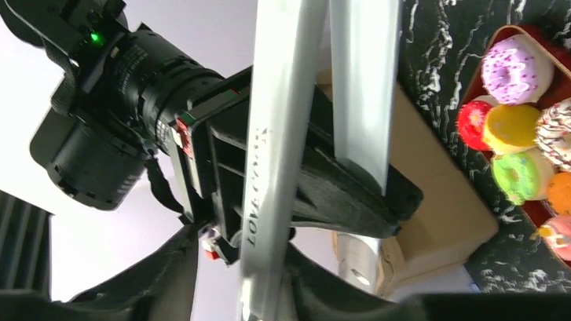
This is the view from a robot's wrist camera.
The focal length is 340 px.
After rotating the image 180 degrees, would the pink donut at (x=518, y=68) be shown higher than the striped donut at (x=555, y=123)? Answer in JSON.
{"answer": "no"}
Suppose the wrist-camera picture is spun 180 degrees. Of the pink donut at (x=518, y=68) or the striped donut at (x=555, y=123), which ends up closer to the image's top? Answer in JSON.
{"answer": "the striped donut"}
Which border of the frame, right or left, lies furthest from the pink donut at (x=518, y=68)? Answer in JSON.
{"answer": "left"}
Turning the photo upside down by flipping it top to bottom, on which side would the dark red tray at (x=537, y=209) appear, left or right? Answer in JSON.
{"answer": "right"}
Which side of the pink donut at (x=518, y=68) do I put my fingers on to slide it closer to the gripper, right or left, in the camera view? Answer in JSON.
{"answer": "right"}
